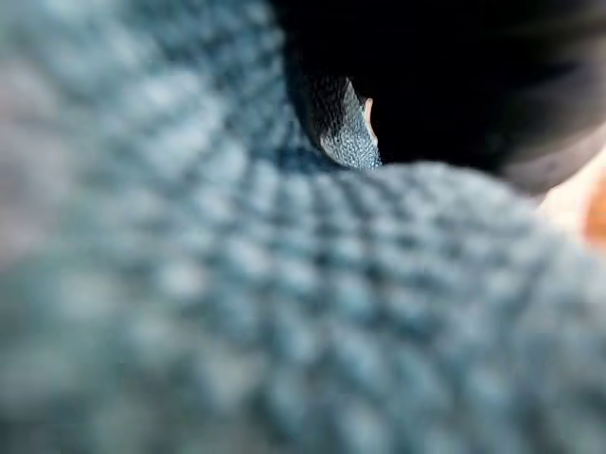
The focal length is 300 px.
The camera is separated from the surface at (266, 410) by 2.8 cm.
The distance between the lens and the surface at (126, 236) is 3.1 cm.
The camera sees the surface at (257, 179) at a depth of 4.5 cm.
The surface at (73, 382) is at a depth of 2.4 cm.
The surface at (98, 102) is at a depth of 3.2 cm.
